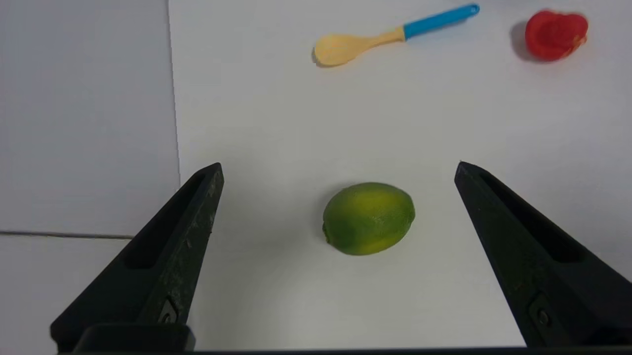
Question: I'm curious how wide the green lime is. Use a full sentence.
Answer: Width-wise, the green lime comes in at 0.085 meters.

Question: Which lies at a shorter distance from the camera: the green lime or the blue handle? Use a full sentence.
Answer: Comparing how far the green lime and the blue handle are from the camera, the nearer is the green lime.

Question: Find the real distance, not the image one, between the blue handle at column 440, row 21 and the green lime at column 368, row 218. Use a full sentence.
Answer: The real-world distance between the blue handle and the green lime is approximately 0.227 meters.

